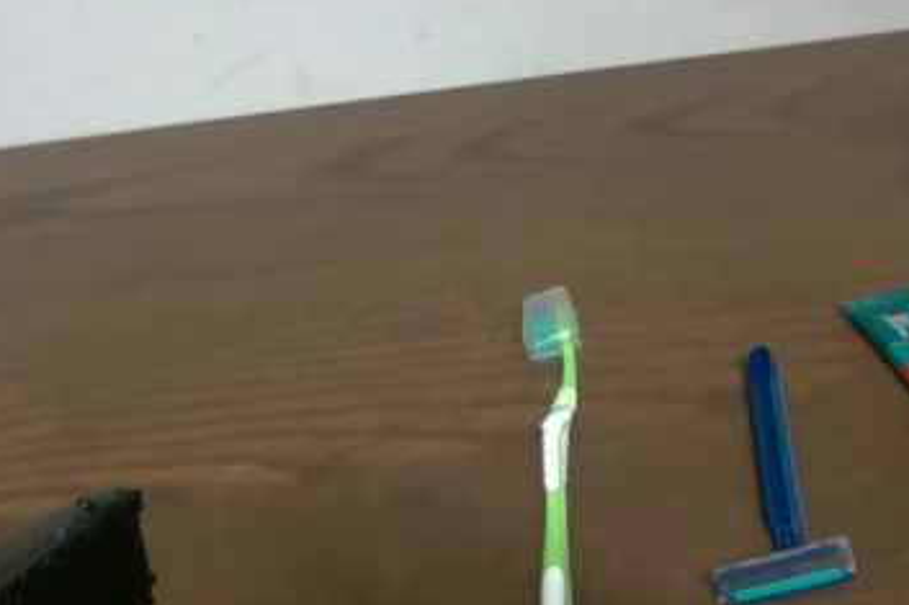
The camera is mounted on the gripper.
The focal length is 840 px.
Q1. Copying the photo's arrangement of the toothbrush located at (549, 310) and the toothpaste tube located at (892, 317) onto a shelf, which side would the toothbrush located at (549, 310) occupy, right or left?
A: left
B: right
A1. A

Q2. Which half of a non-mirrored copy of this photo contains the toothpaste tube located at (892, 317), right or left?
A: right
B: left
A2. A

